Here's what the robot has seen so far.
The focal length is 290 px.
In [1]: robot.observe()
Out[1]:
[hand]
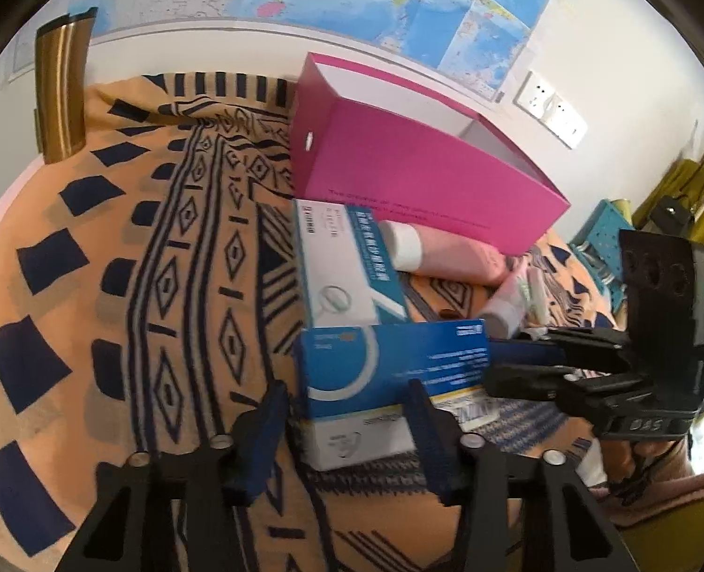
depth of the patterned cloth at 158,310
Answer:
Looks like 13.6 centimetres.
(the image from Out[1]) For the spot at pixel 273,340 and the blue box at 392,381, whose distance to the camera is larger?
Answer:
The spot at pixel 273,340 is the more distant one.
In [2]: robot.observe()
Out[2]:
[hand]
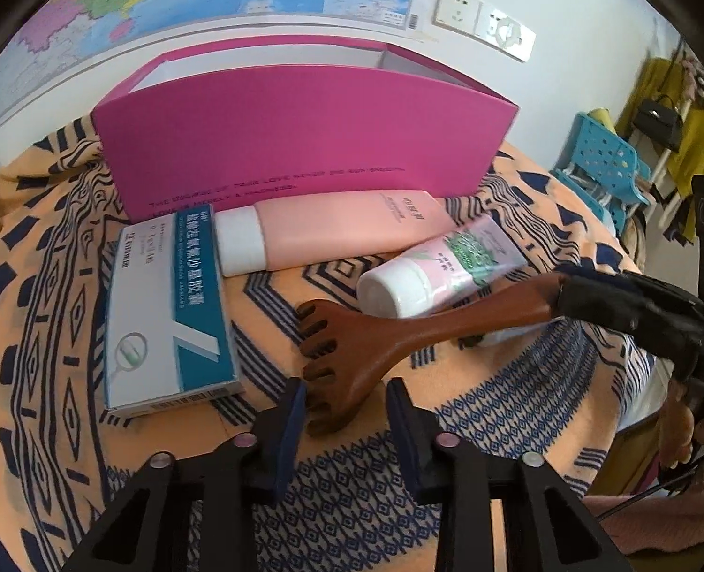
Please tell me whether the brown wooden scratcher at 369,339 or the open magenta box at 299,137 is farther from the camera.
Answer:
The open magenta box is further.
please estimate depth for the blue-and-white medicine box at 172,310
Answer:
Looks like 11.5 centimetres.
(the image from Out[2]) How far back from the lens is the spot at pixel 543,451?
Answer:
The camera is 11.3 centimetres from the spot at pixel 543,451.
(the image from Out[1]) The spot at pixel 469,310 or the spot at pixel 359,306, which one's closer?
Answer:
The nearer one is the spot at pixel 359,306.
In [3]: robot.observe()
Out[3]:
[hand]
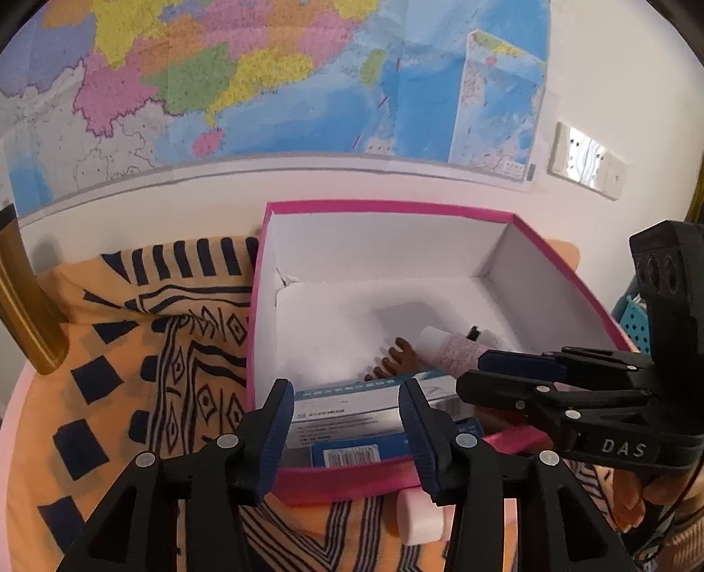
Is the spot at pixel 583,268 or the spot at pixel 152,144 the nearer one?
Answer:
The spot at pixel 152,144 sits closer.
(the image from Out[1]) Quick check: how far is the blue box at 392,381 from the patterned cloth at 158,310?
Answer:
Close to 13.1 centimetres.
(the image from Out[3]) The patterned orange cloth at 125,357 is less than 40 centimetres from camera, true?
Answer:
Yes.
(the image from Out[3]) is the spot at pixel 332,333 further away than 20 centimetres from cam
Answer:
Yes.
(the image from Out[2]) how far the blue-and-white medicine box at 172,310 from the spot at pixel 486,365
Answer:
About 16.3 centimetres apart.
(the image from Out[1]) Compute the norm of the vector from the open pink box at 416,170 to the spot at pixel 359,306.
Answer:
Roughly 11.8 centimetres.
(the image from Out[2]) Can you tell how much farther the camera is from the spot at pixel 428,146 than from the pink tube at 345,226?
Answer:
Just about 2.5 centimetres.
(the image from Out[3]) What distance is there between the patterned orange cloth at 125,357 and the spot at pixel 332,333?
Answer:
Just about 22.8 centimetres.
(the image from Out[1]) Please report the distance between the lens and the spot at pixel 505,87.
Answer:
The depth is 38.9 centimetres.
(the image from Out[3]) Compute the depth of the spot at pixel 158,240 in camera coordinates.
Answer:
About 30.0 centimetres.
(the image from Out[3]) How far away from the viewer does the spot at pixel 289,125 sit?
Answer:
That's 26.2 centimetres.
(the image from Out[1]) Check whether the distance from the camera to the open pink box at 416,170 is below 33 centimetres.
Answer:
Yes.
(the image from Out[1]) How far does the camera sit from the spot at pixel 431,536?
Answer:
It's 10.3 centimetres away.
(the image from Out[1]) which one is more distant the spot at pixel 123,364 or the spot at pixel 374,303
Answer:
I think the spot at pixel 374,303.
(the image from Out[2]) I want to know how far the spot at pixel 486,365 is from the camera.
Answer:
About 14.3 centimetres.
